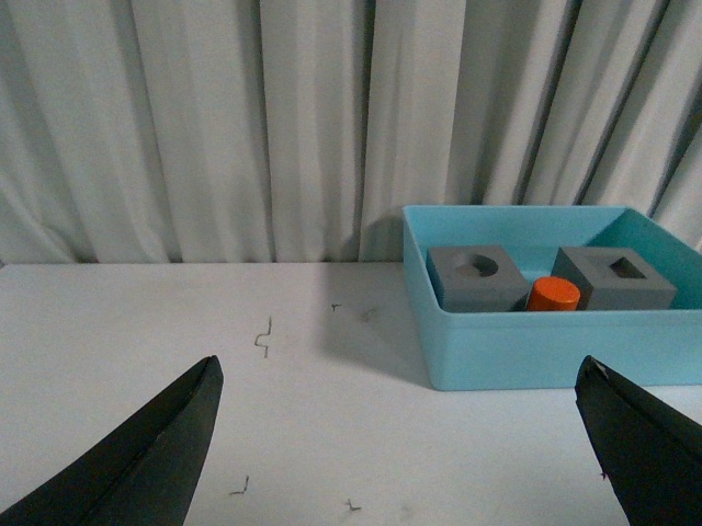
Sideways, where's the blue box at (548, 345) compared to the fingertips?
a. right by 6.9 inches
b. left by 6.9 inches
a
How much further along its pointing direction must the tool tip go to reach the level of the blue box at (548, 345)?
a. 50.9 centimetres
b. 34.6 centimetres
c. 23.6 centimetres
c
